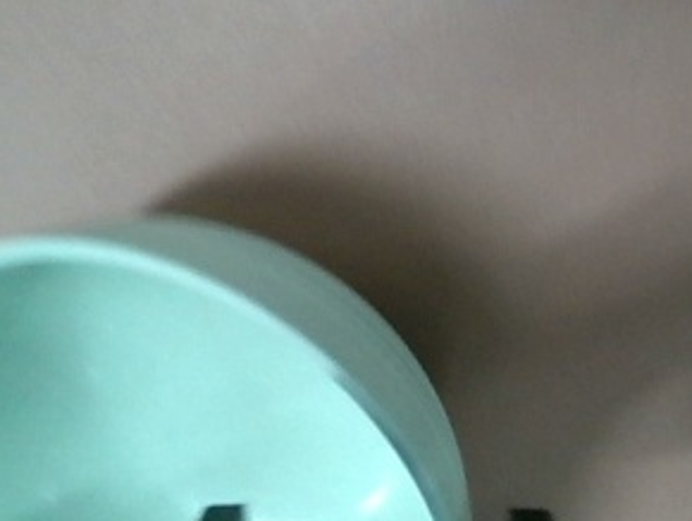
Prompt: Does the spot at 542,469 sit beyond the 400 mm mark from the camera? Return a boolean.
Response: False

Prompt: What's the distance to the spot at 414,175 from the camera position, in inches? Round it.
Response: Depth: 8 in.

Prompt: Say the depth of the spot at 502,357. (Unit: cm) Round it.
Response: Roughly 21 cm.

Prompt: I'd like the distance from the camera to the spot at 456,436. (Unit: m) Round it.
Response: Its depth is about 0.22 m.

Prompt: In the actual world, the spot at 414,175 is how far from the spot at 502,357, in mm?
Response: Close to 47 mm.

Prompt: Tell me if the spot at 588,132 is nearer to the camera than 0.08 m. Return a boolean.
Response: False

